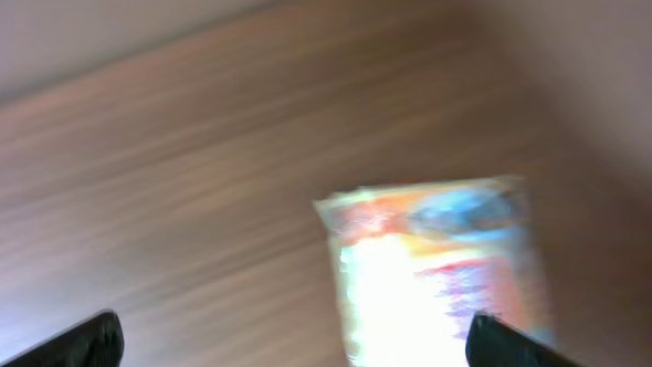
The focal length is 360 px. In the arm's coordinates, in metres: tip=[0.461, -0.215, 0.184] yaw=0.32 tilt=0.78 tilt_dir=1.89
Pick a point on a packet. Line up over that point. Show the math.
Packet: pixel (434, 255)
Where the gripper would land: (293, 328)
Error right in the picture: about 0.113 m
Error up in the picture: about 0.055 m
Picture right, in the arm's axes = (cos(yaw), sin(yaw)) = (cos(0.32), sin(0.32)) = (0.949, 0.315)
Picture up, in the arm's axes = (-sin(yaw), cos(yaw)) = (-0.315, 0.949)
Move = error right * picture right + error up * picture up = 0.113 * (0.949, 0.315) + 0.055 * (-0.315, 0.949) = (0.090, 0.088) m
Target = tip + move = (0.461, -0.215) + (0.090, 0.088) = (0.551, -0.127) m
Length of the move = sqrt(0.090^2 + 0.088^2) = 0.126 m
Already lined up (within 0.02 m)? 0.126 >= 0.02, so no
